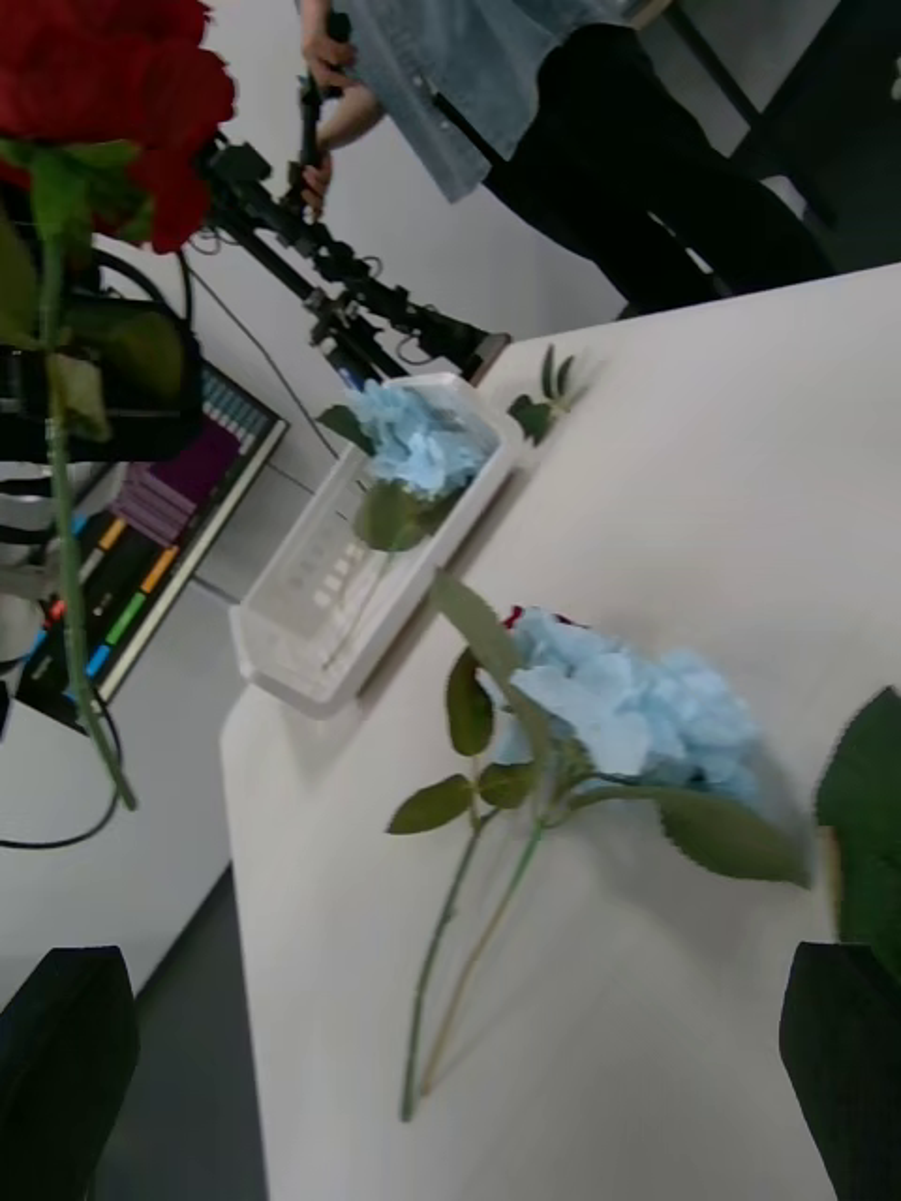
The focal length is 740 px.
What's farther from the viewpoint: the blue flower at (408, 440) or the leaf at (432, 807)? The blue flower lies farther out.
